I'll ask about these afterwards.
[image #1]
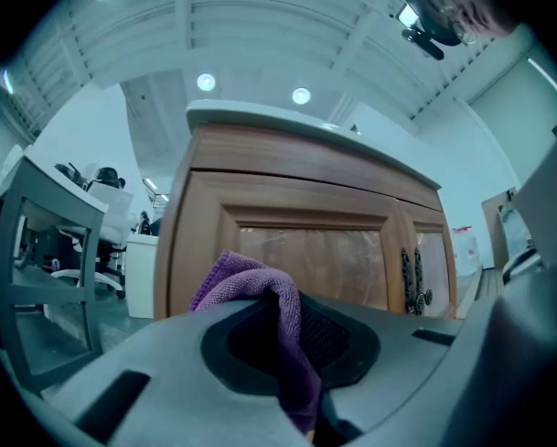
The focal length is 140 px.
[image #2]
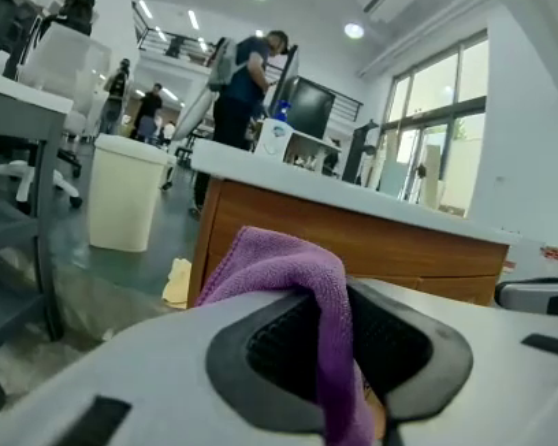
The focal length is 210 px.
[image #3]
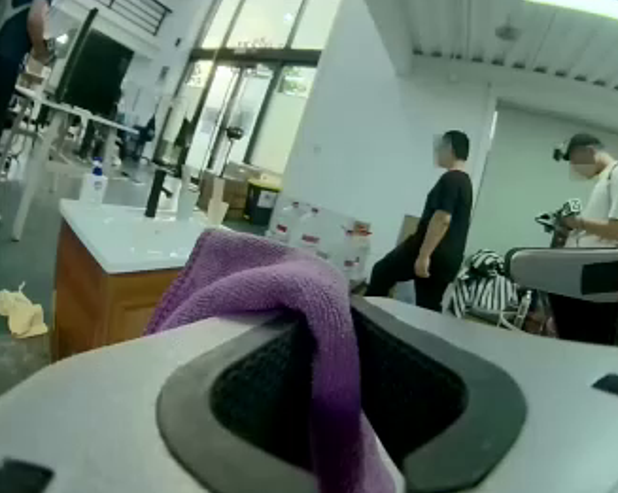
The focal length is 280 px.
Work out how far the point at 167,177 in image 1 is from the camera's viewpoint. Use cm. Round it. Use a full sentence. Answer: From where the picture was taken, the point at 167,177 in image 1 is about 607 centimeters away.
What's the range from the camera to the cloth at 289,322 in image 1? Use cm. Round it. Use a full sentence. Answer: The range from the camera to the cloth at 289,322 in image 1 is 8 centimeters.
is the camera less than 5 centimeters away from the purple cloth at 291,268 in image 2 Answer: no
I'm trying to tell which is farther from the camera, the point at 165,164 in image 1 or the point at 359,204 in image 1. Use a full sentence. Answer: Ranking the point at 165,164 in image 1 and the point at 359,204 in image 1 by depth, the farther comes out as the point at 165,164 in image 1.
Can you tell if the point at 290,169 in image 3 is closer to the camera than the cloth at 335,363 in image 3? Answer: no
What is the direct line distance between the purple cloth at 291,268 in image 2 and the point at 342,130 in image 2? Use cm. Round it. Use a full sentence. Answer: The segment joining the purple cloth at 291,268 in image 2 and the point at 342,130 in image 2 has a length of 696 centimeters.
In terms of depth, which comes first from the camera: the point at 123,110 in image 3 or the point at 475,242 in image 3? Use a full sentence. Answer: Measured from the camera, the closer of the point at 123,110 in image 3 and the point at 475,242 in image 3 is the point at 475,242 in image 3.
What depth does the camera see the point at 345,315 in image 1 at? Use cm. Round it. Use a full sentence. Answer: The range from the camera to the point at 345,315 in image 1 is 6 centimeters.
